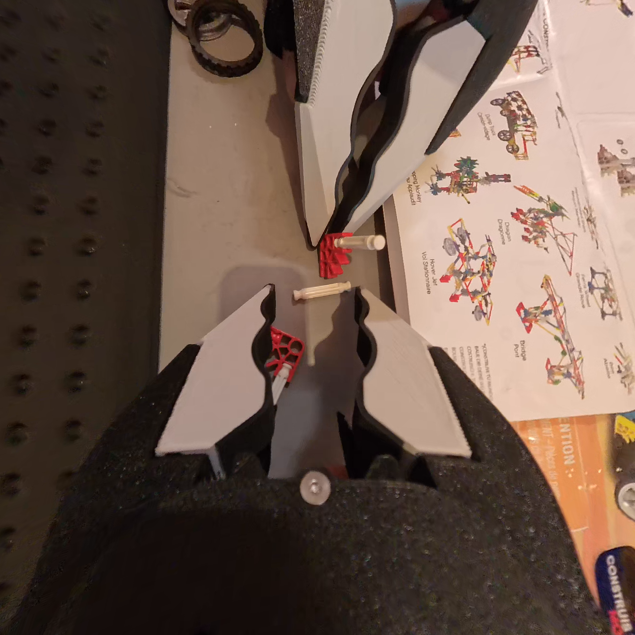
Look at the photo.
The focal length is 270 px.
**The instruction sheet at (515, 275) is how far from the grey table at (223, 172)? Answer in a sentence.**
From the grey table at (223, 172) to the instruction sheet at (515, 275) it is 18.0 centimeters.

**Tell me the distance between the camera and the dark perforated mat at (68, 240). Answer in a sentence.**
The photo places the dark perforated mat at (68, 240) at a depth of 13.1 centimeters.

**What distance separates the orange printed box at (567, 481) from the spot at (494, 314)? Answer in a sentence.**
The segment joining the orange printed box at (567, 481) and the spot at (494, 314) has a length of 9.1 centimeters.

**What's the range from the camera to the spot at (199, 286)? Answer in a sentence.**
Along the camera's viewing axis, the spot at (199, 286) is 15.2 centimeters out.

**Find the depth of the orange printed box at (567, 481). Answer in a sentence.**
In this image, the depth of the orange printed box at (567, 481) is roughly 13.5 centimeters.

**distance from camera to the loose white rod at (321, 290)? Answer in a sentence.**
The distance from the camera to the loose white rod at (321, 290) is 15.3 centimeters.

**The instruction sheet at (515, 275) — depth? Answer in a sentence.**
From where the picture was taken, the instruction sheet at (515, 275) is about 14.7 centimeters away.

